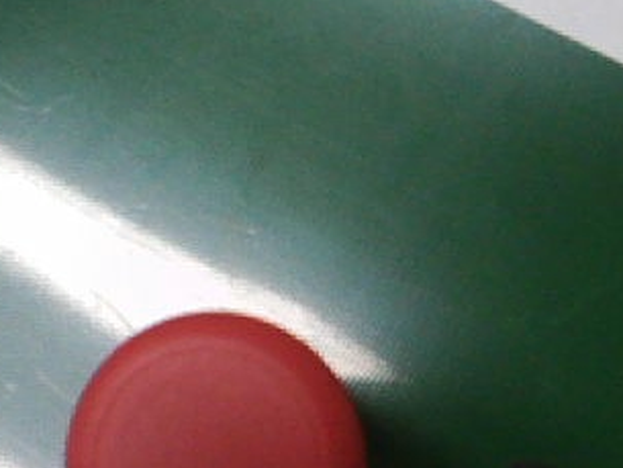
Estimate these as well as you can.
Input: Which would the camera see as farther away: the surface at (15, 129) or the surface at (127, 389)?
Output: The surface at (15, 129).
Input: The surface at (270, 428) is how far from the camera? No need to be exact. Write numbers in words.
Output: One hundred twenty-six millimetres.
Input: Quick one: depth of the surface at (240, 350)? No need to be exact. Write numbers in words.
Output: One hundred twenty-nine millimetres.
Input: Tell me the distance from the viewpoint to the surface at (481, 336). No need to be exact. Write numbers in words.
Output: One hundred ninety-nine millimetres.
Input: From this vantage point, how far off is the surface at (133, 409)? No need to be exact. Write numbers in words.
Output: One hundred twenty-seven millimetres.
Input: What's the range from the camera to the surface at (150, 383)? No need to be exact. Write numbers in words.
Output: One hundred twenty-eight millimetres.
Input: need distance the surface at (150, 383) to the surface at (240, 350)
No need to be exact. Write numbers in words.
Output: Twelve millimetres.
